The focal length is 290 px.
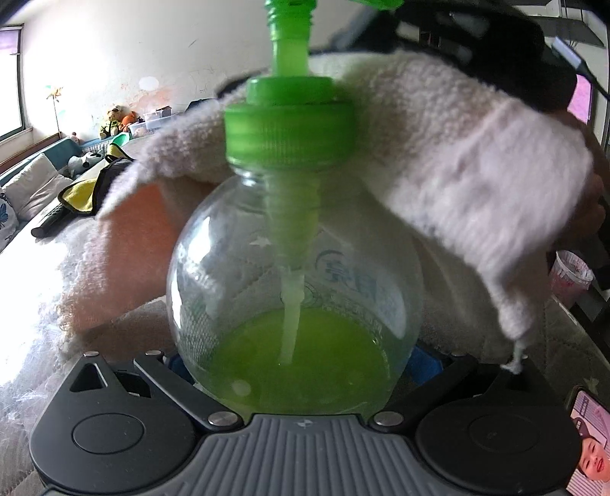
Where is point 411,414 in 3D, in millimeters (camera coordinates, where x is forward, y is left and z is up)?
(61, -26, -36)

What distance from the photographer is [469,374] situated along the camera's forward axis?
0.259 feet

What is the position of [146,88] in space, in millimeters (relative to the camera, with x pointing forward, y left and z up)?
(1851, 1426, 1612)

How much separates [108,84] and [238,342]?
295.2 cm

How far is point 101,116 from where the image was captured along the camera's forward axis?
1.868 metres

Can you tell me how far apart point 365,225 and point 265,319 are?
0.041m

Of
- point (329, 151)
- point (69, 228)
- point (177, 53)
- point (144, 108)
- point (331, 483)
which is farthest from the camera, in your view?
point (144, 108)

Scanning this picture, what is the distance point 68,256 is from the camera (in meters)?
0.216

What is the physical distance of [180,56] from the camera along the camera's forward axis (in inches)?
68.89

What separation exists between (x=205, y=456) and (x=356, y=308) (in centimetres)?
6.1

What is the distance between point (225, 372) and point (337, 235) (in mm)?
57

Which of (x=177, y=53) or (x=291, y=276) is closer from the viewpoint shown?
(x=291, y=276)

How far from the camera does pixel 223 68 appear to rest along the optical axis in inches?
75.46

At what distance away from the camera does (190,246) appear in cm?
8.8

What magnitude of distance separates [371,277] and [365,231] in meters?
0.014

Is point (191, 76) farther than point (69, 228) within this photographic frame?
Yes

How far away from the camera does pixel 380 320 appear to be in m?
0.090

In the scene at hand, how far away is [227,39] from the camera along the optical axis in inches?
68.87

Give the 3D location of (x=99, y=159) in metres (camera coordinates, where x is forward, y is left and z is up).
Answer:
(1.808, 1.759, 0.932)

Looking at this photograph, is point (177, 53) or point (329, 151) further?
point (177, 53)

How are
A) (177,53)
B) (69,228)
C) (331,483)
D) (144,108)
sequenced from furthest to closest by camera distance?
(144,108) → (177,53) → (69,228) → (331,483)

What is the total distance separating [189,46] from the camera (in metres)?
1.712

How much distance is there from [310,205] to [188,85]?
2.654 meters
